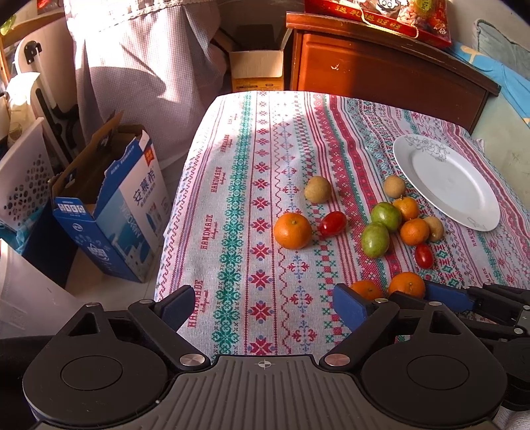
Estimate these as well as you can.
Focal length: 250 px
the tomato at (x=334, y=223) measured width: 21 mm.
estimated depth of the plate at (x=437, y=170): 309 mm.
